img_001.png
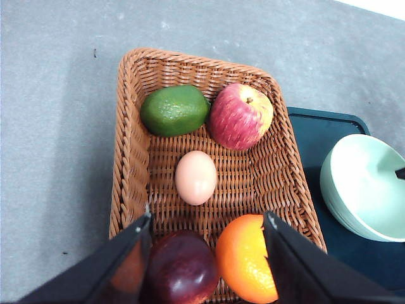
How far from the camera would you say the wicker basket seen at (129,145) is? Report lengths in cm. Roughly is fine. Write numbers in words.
twenty-seven centimetres

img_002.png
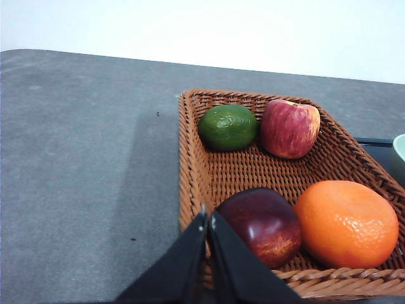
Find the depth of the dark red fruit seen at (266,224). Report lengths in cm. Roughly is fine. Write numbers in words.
twenty centimetres

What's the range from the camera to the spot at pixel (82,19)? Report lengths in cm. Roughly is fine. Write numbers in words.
sixty-four centimetres

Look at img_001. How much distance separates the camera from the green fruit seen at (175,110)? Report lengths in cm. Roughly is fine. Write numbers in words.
thirty centimetres

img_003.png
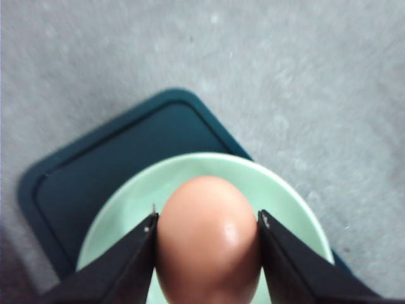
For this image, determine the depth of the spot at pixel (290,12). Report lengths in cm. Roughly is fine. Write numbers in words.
thirty-three centimetres

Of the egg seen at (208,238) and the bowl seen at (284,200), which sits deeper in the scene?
the bowl

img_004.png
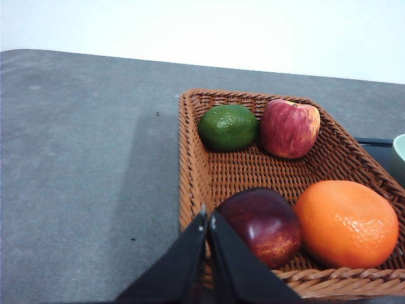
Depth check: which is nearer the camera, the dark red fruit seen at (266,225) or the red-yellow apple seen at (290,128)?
the dark red fruit

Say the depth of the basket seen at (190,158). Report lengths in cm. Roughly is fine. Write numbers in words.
twenty-five centimetres

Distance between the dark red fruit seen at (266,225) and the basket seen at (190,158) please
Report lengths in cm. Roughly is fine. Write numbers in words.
nine centimetres

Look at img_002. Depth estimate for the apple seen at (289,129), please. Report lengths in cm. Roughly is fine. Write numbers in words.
thirty-three centimetres

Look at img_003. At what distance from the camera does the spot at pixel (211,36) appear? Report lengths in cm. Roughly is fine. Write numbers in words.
thirty-one centimetres

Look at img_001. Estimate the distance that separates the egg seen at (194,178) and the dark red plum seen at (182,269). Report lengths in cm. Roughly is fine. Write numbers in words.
nine centimetres

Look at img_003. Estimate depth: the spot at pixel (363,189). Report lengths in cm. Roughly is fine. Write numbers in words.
twenty-five centimetres

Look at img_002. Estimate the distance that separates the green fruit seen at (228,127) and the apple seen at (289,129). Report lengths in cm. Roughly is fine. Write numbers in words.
seven centimetres

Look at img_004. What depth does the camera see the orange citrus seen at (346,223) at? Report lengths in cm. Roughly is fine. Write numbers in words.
twenty-one centimetres

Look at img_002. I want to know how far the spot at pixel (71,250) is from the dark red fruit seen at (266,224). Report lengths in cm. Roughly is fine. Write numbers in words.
sixteen centimetres

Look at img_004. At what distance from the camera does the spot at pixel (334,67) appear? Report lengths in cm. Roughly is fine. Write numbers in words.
seventy-five centimetres

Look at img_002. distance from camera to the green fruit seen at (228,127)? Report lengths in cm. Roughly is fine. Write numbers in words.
thirty-four centimetres

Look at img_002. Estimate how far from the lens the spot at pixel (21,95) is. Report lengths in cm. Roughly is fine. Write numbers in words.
forty-six centimetres

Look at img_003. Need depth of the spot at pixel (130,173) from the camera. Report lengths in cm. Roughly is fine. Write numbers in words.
twenty-four centimetres

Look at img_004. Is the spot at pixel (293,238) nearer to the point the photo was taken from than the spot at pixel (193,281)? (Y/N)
N

